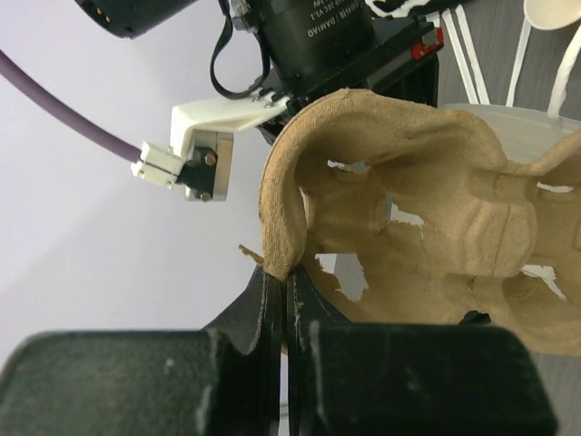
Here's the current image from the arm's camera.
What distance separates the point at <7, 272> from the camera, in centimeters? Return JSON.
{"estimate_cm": 59.1}

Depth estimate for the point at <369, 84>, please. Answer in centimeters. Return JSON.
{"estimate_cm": 17.8}

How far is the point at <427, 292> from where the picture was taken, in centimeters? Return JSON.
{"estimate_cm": 16.9}

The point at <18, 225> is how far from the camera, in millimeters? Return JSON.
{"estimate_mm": 585}

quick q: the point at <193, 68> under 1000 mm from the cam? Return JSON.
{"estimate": true}

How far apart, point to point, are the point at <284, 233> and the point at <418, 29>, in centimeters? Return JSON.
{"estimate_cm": 13.2}

